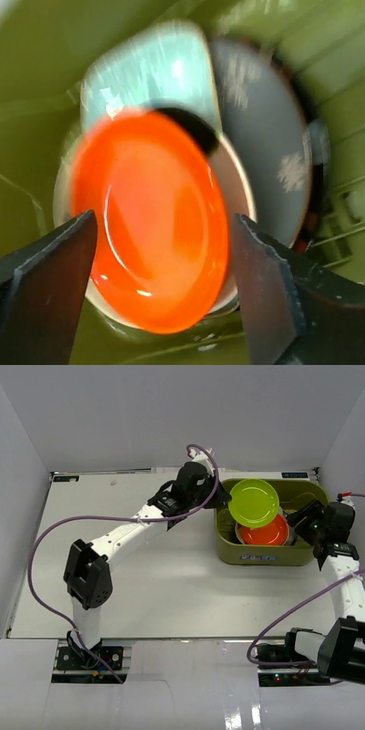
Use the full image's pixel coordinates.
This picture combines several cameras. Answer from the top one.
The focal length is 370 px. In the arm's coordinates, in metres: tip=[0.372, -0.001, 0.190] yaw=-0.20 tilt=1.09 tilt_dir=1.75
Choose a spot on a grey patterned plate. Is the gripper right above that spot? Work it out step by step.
Grey patterned plate: pixel (267, 136)
Where the gripper would land: (268, 215)
Error right in the picture: about 0.001 m
Error up in the picture: about 0.052 m
Picture right, in the arm's axes = (cos(yaw), sin(yaw)) = (cos(-0.20), sin(-0.20)) = (0.980, -0.199)
Picture up, in the arm's axes = (-sin(yaw), cos(yaw)) = (0.199, 0.980)
Move = error right * picture right + error up * picture up = 0.001 * (0.980, -0.199) + 0.052 * (0.199, 0.980) = (0.011, 0.051) m
Goal = tip + move = (0.372, -0.001) + (0.011, 0.051) = (0.383, 0.050) m
Distance to move = sqrt(0.011^2 + 0.051^2) = 0.052 m
Lined up (within 0.02 m)? 0.052 >= 0.02, so no
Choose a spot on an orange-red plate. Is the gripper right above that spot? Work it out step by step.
Orange-red plate: pixel (150, 229)
Where the gripper would land: (268, 215)
Error right in the picture: about -0.077 m
Error up in the picture: about -0.012 m
Picture right, in the arm's axes = (cos(yaw), sin(yaw)) = (cos(-0.20), sin(-0.20)) = (0.980, -0.199)
Picture up, in the arm's axes = (-sin(yaw), cos(yaw)) = (0.199, 0.980)
Move = error right * picture right + error up * picture up = -0.077 * (0.980, -0.199) + (-0.012) * (0.199, 0.980) = (-0.078, 0.004) m
Goal = tip + move = (0.372, -0.001) + (-0.078, 0.004) = (0.294, 0.003) m
Distance to move = sqrt((-0.078)^2 + 0.004^2) = 0.078 m
Lined up (within 0.02 m)? 0.078 >= 0.02, so no
